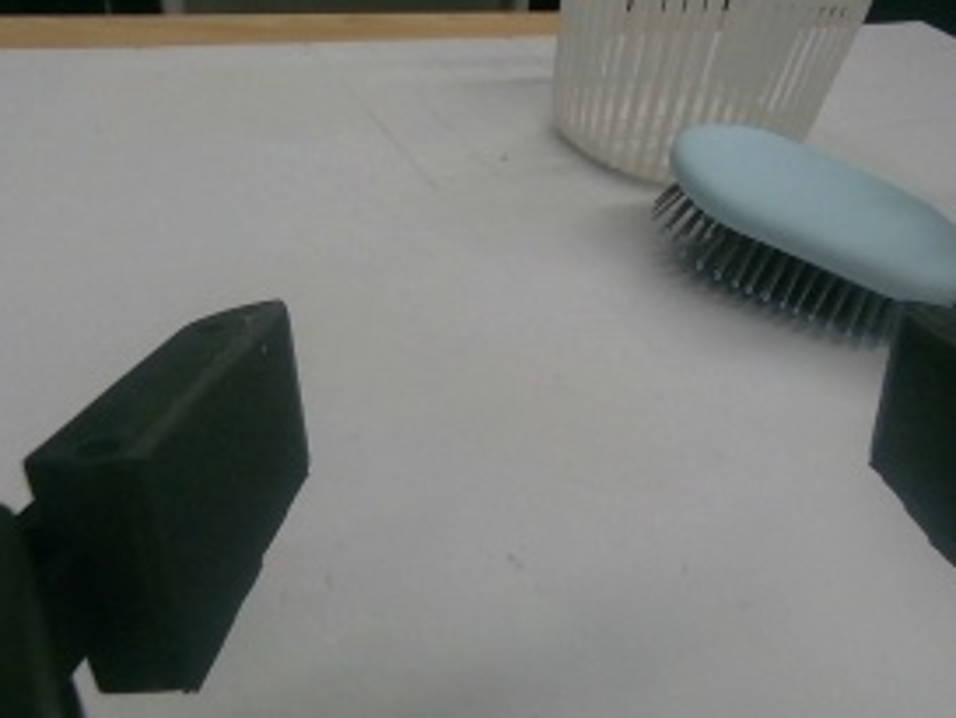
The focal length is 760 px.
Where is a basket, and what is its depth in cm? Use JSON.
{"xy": [691, 50], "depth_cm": 29.3}
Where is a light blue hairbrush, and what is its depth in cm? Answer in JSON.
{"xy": [786, 225], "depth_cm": 25.7}
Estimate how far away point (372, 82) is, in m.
0.37
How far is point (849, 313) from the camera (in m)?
0.29
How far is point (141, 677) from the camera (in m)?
0.07
